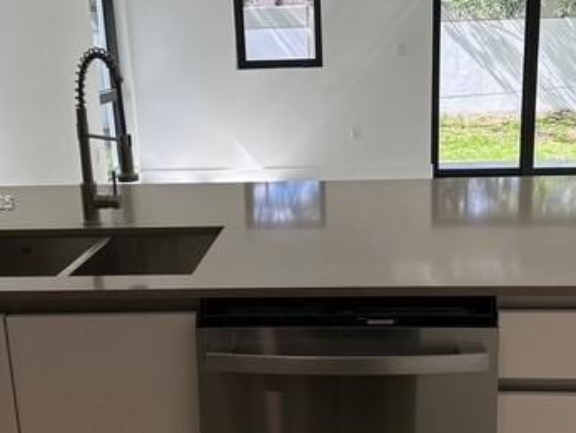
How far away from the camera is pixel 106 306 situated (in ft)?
4.55

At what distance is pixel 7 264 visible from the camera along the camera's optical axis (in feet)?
6.07

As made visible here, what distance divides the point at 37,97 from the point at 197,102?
205cm

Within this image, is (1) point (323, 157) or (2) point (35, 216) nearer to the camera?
(2) point (35, 216)

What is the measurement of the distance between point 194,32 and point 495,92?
2.75 meters

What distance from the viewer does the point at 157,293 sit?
4.37 feet

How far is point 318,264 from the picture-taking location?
1.42 meters

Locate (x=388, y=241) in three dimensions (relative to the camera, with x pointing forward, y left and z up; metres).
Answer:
(1.56, -0.23, -0.06)

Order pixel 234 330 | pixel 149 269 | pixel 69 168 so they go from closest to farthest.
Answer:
pixel 234 330
pixel 149 269
pixel 69 168

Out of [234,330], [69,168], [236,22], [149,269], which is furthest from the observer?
[236,22]

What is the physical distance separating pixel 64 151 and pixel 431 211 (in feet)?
12.5

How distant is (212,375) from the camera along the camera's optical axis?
4.44 ft

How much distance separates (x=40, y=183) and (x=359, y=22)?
120 inches

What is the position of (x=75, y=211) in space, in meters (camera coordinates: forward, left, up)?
(1.95, 0.58, 0.01)

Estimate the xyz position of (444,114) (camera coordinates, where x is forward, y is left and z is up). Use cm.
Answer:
(628, -143, 92)

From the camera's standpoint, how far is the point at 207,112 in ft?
21.4

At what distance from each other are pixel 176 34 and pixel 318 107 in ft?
4.75

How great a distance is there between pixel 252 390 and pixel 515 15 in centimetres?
546

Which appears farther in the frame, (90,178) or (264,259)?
(90,178)

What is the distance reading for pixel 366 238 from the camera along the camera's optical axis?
5.24 feet

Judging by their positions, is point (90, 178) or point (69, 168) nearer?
point (90, 178)

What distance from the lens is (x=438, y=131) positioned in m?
6.31

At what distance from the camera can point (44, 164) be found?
15.6 ft
